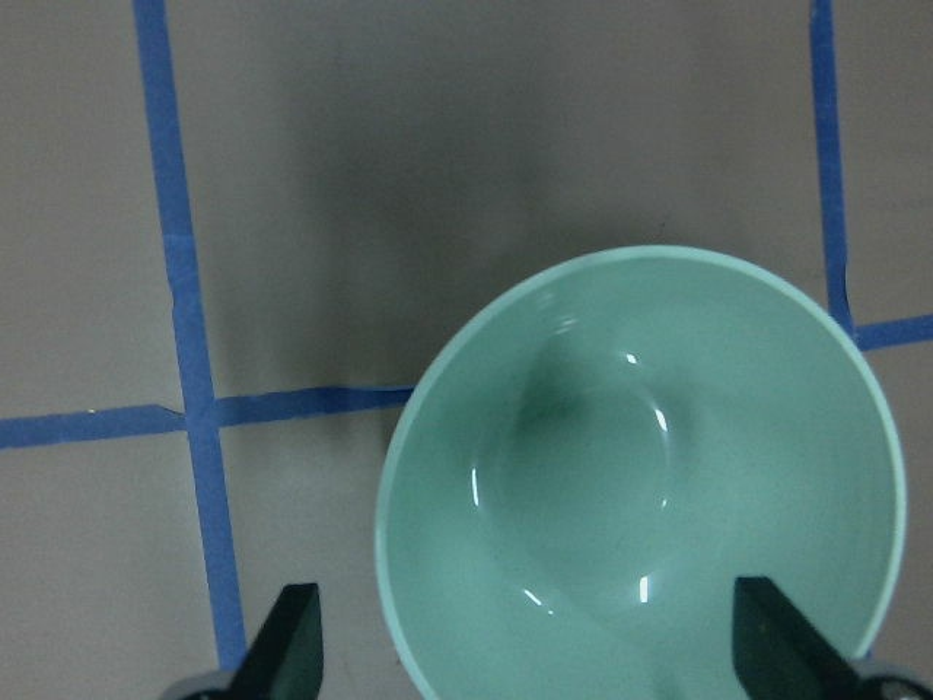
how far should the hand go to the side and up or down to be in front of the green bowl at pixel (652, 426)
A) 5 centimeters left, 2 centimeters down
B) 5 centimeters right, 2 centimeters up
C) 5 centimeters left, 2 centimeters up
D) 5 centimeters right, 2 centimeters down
B

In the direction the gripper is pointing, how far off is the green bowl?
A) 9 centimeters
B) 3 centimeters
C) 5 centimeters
A

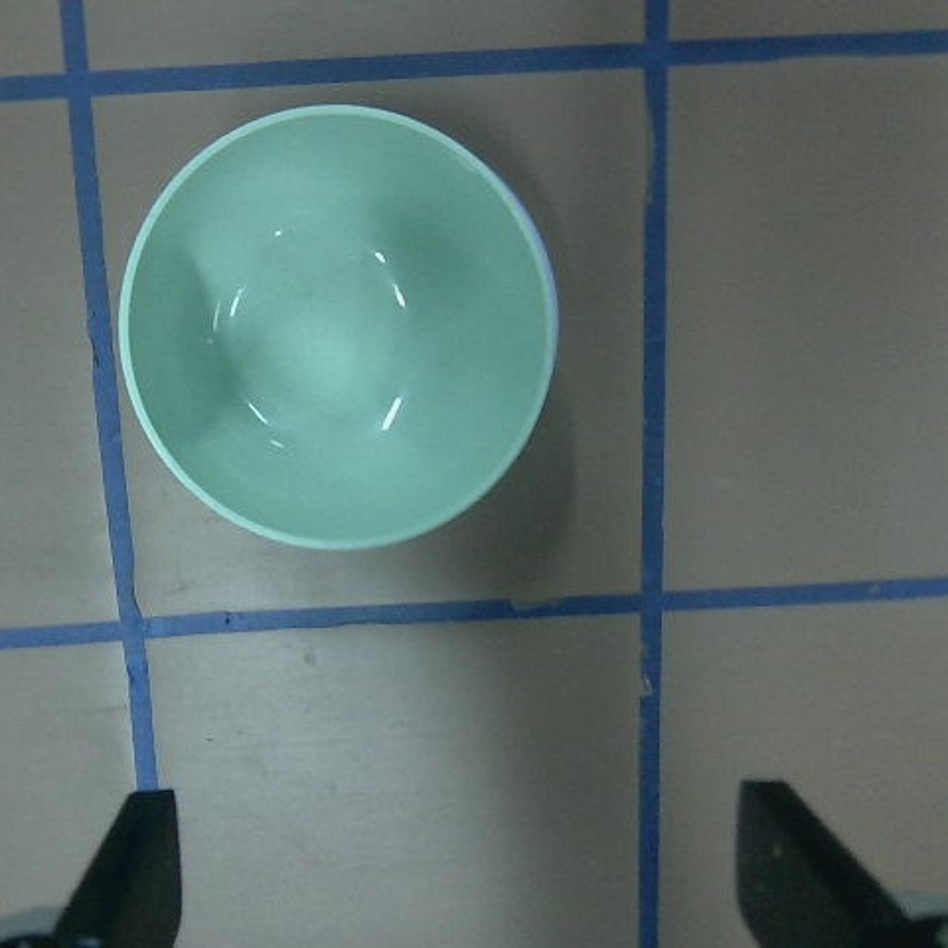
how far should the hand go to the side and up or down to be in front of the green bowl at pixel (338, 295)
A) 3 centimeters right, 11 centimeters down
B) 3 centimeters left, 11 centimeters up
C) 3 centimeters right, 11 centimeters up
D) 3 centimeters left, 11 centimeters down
B

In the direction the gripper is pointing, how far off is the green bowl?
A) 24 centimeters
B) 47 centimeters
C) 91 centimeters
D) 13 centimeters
A

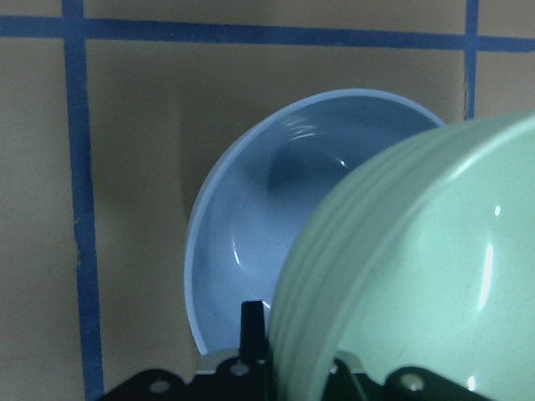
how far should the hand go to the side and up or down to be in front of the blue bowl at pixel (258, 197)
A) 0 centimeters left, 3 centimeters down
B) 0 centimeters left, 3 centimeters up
B

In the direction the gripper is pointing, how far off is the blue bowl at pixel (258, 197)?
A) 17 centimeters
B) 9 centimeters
B

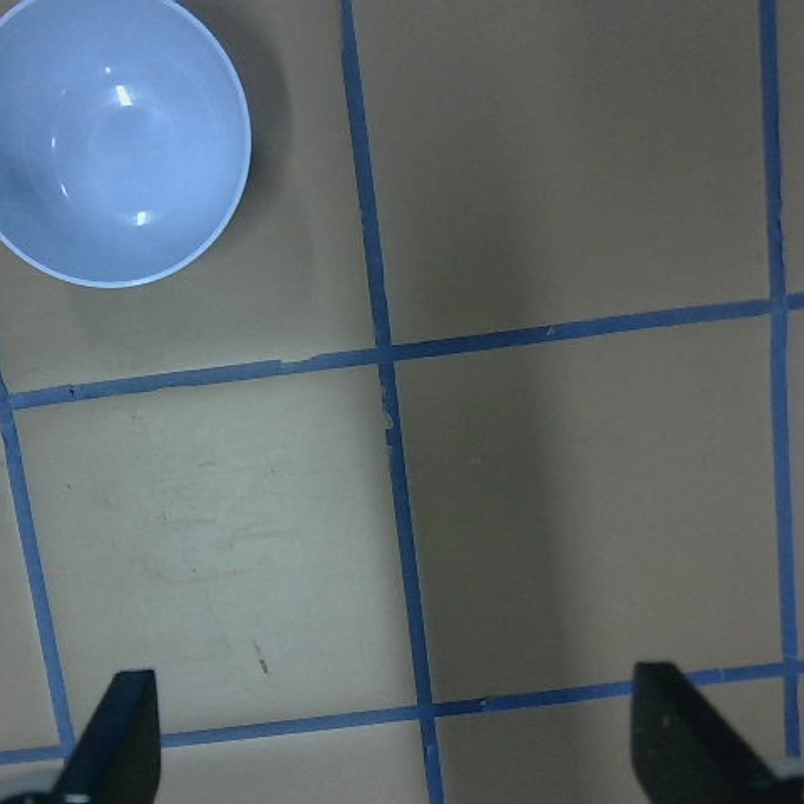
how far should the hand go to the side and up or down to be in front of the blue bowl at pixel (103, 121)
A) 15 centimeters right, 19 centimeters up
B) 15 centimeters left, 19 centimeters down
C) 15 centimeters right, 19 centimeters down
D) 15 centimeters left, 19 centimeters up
D

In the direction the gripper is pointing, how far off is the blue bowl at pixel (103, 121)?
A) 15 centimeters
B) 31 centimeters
B

